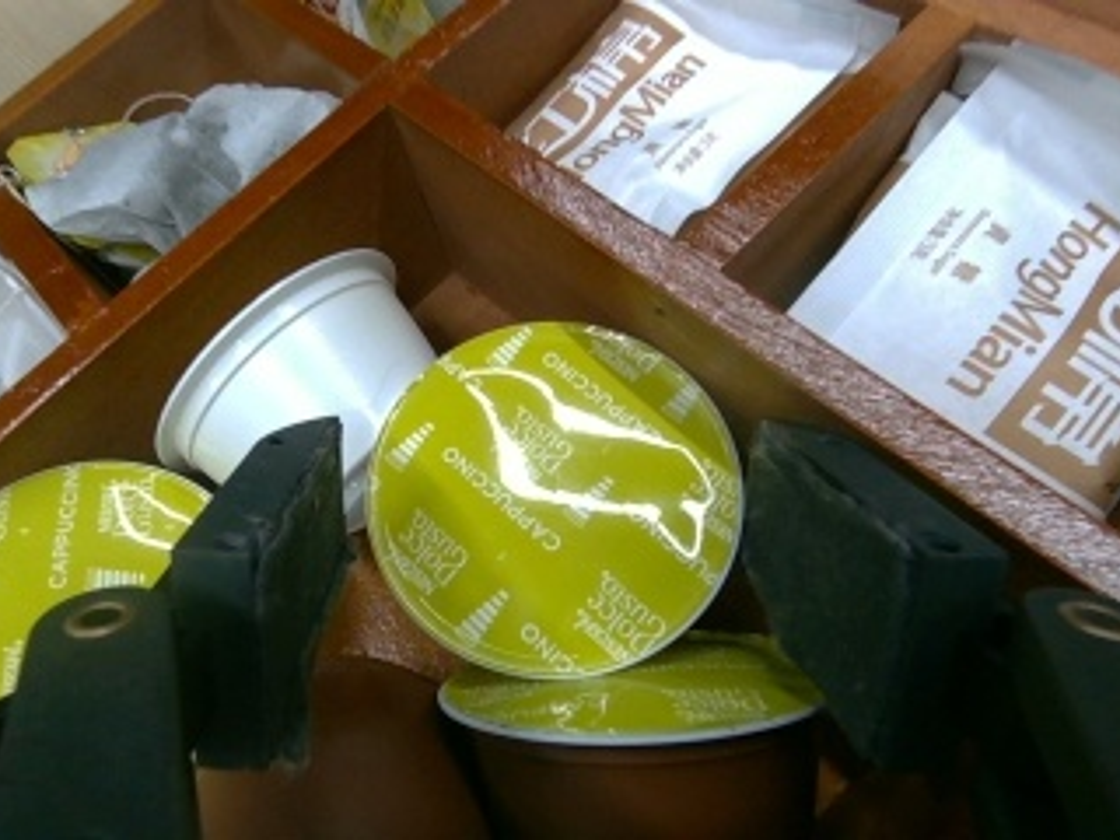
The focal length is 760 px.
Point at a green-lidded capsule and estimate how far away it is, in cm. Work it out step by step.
Location: (551, 502)
Opposite edges: (553, 323), (553, 677)
Size in the image = 677 - 323 = 354 px
Actual size ≈ 5.3 cm
Depth = focal length * actual size / size in the image = 760 * 5.3 / 354 = 11.4 cm
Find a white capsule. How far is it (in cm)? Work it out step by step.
Location: (299, 376)
Opposite edges: (214, 332), (391, 408)
Size in the image = sqrt((391 - 214)^2 + (408 - 332)^2) = 193 px
Actual size ≈ 2.9 cm
Depth = focal length * actual size / size in the image = 760 * 2.9 / 193 = 11.4 cm
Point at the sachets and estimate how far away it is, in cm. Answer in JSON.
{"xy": [1069, 299], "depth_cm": 10.1}
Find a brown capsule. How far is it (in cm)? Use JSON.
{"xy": [631, 743], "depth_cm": 8.1}
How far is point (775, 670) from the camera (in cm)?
8.1
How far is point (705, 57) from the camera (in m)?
0.14
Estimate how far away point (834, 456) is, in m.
0.08
